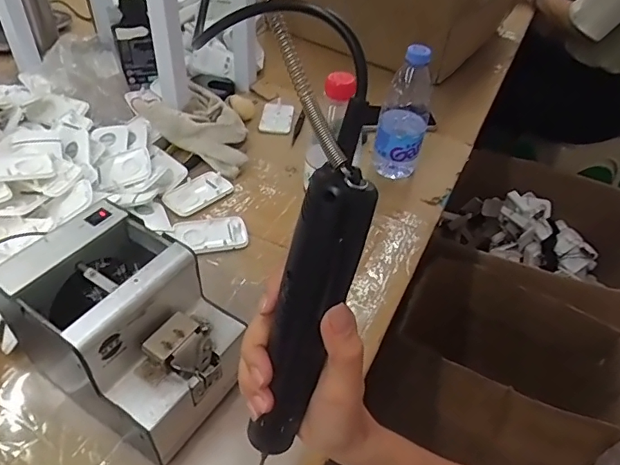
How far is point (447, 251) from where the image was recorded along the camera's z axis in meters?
1.172

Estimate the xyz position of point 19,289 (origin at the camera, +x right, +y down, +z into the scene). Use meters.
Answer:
(-0.234, 0.046, 0.389)

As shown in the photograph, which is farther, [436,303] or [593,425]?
[436,303]

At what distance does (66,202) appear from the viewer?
0.594 m

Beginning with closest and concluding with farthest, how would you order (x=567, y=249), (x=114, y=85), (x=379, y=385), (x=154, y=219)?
(x=154, y=219) < (x=114, y=85) < (x=379, y=385) < (x=567, y=249)

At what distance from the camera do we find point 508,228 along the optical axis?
150.0 cm

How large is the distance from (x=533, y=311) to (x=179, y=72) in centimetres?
96.1

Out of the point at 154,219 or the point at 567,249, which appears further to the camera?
the point at 567,249

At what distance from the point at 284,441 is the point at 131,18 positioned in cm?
75.9

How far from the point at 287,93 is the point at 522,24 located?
2.758ft

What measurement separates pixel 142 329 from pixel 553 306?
3.338 ft

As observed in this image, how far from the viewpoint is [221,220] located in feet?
2.179

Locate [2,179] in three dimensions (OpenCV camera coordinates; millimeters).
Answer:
(-362, -62, 569)

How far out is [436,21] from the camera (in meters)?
0.942

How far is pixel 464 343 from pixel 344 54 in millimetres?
819

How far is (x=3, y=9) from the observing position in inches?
32.67

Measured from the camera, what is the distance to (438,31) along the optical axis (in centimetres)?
95.3

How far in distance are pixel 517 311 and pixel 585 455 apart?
35.0 centimetres

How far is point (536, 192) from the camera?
1.613 meters

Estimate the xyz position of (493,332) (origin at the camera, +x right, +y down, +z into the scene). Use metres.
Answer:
(0.483, 0.264, 1.276)

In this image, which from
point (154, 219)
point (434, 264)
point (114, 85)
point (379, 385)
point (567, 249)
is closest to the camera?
point (154, 219)

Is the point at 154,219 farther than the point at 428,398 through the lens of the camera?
No

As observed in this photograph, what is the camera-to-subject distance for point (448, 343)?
1.344 meters
